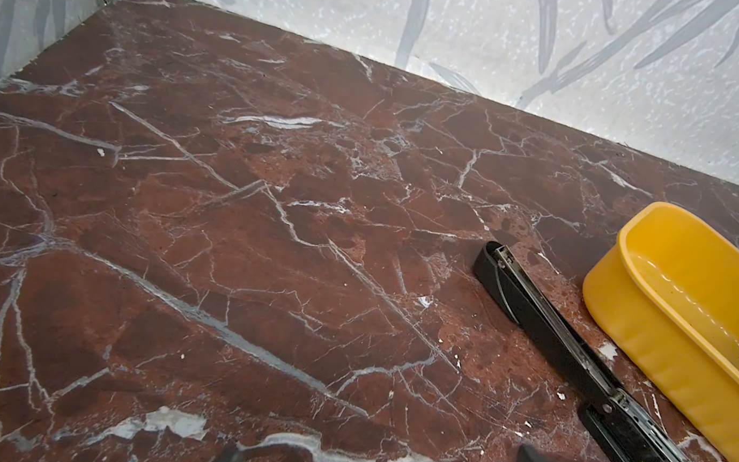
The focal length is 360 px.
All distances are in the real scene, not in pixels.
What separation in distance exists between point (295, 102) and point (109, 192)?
0.205 m

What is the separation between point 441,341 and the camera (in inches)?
10.62

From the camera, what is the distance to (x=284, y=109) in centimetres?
40.0

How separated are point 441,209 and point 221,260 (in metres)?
0.210

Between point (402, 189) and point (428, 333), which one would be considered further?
point (402, 189)

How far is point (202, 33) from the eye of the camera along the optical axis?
45.0cm

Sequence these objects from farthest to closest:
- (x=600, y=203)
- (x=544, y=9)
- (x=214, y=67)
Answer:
1. (x=544, y=9)
2. (x=600, y=203)
3. (x=214, y=67)

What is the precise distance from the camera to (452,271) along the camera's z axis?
0.317m

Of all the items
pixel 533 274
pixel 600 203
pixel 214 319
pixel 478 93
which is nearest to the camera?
pixel 214 319

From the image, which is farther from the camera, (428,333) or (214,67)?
(214,67)

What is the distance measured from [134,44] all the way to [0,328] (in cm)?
30.5

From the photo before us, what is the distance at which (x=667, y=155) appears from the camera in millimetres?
642

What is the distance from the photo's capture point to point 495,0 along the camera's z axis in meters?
0.506

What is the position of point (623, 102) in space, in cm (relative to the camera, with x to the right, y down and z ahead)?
(40.7, -19.0, 58.3)

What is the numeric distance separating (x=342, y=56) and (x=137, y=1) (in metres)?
0.245

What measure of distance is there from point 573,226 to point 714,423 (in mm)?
209

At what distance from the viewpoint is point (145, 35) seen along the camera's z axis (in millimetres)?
415

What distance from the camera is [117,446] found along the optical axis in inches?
7.15

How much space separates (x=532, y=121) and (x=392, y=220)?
1.102 ft

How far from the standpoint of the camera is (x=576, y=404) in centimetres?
26.5

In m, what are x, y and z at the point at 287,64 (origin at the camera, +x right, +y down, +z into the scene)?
(-0.099, -0.187, 0.458)

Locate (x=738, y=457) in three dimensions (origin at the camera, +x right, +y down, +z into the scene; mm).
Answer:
(277, 159, 251)

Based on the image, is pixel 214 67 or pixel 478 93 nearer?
pixel 214 67
